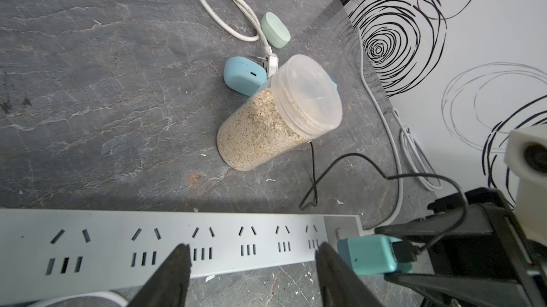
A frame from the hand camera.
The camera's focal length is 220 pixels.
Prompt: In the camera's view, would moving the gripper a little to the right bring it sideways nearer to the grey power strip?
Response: No.

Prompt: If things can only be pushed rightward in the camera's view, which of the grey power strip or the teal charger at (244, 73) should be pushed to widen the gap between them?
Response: The teal charger.

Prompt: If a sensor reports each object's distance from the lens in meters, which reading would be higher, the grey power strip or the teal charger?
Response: The teal charger.

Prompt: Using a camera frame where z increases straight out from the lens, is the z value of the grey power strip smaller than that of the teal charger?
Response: Yes.

